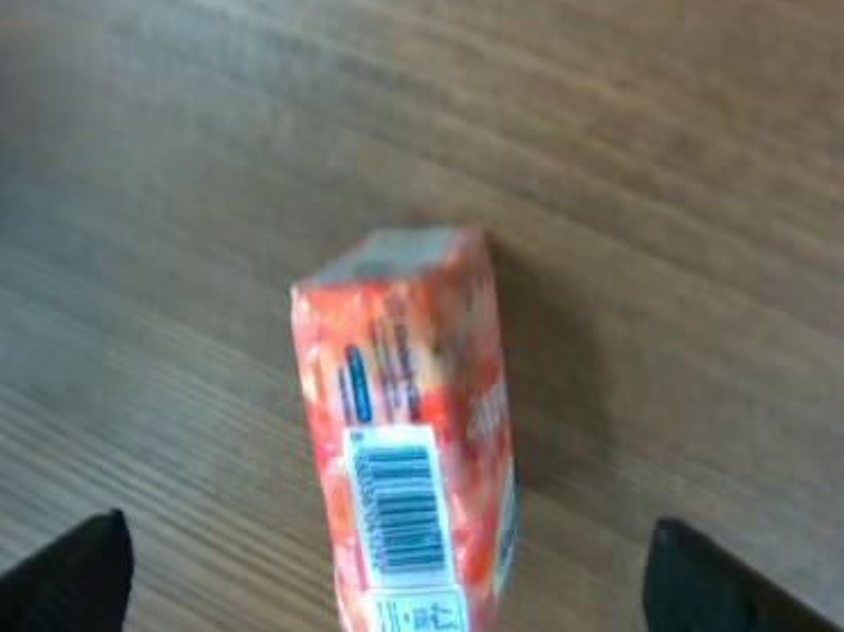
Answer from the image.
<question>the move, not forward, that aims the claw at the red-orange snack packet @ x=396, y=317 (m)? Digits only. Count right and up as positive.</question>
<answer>0.002, 0.016</answer>
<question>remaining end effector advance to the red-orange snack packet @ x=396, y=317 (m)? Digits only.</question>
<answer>0.035</answer>
